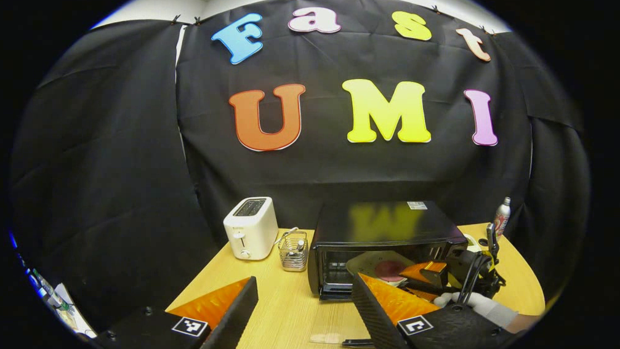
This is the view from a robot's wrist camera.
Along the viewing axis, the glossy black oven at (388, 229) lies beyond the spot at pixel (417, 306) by twenty-seven centimetres.
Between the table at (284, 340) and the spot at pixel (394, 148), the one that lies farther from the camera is the spot at pixel (394, 148).
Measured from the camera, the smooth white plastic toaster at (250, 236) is forty-eight centimetres away.
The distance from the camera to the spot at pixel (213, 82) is sixty-seven centimetres.
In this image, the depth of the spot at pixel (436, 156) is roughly sixty-four centimetres.
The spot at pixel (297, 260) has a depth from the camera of forty-eight centimetres.
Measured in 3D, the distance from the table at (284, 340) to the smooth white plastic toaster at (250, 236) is thirty-two centimetres.
